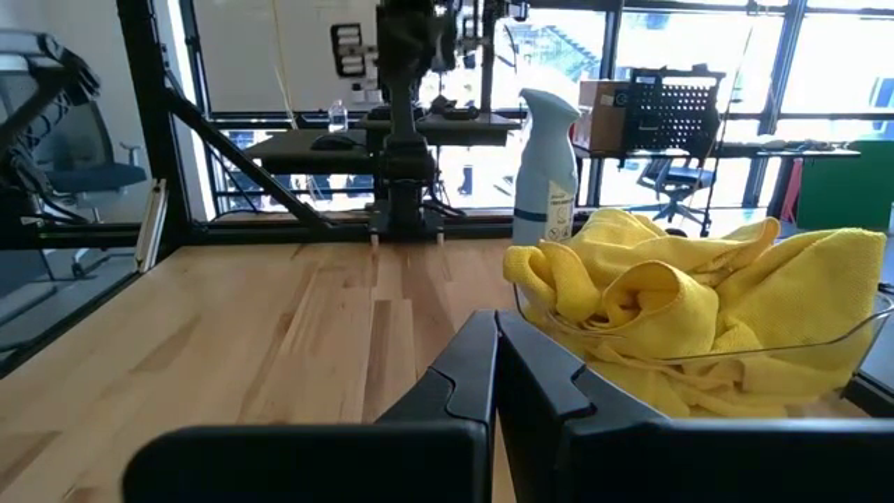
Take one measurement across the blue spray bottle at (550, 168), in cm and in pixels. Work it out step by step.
Physical size ≈ 5.4 cm
Edges: (519, 166), (576, 170)
Size in the image = √((576 − 519)² + (170 − 166)²) = 57 px
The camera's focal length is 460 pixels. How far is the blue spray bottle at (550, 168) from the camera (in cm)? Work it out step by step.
Distance from the camera = focal length × physical size / size in the image = 460 × 5.4 / 57 = 43.6 cm
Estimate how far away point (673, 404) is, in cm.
30.3
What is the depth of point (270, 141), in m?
1.424
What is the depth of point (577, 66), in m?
3.603
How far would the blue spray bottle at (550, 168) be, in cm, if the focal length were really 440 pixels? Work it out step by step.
Distance from the camera = focal length × physical size / size in the image = 440 × 5.4 / 57 = 41.7 cm
